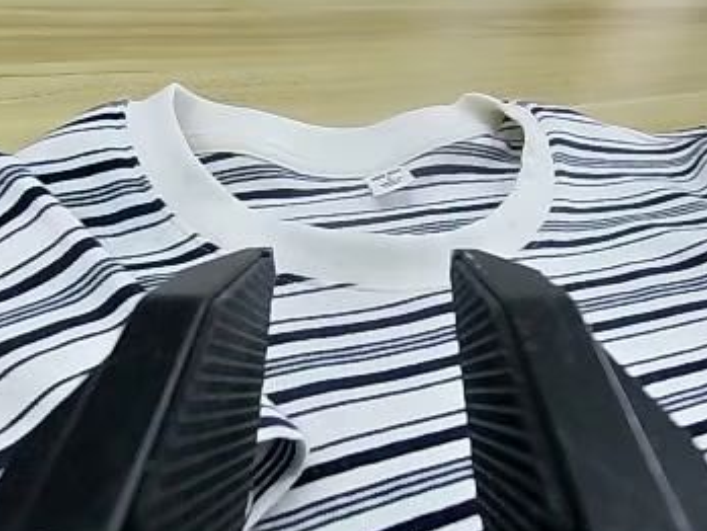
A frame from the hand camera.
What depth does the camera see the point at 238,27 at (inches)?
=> roughly 12.0 in
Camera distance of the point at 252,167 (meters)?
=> roughly 0.204 m
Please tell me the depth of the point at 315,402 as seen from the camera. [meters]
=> roughly 0.139 m
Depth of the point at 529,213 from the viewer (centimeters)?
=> roughly 20.4 cm
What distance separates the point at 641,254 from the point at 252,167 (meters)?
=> roughly 0.133 m
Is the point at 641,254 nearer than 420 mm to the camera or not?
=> yes
